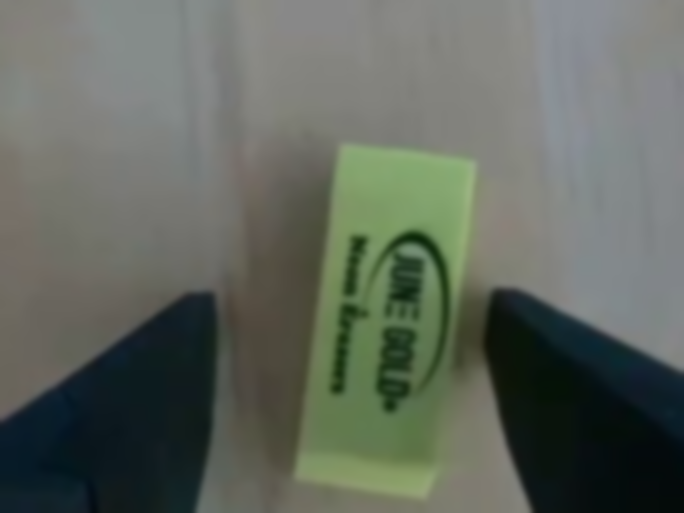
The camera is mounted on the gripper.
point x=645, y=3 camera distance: 109 millimetres.
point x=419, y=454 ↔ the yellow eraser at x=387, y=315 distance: 19 millimetres.
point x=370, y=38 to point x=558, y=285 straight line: 45 millimetres.
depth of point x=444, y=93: 108 millimetres.
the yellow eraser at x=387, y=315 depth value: 101 millimetres.
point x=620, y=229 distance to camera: 111 millimetres.
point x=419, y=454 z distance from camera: 102 millimetres.
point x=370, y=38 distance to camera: 107 millimetres.
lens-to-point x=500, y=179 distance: 110 millimetres.
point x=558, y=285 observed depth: 111 millimetres.
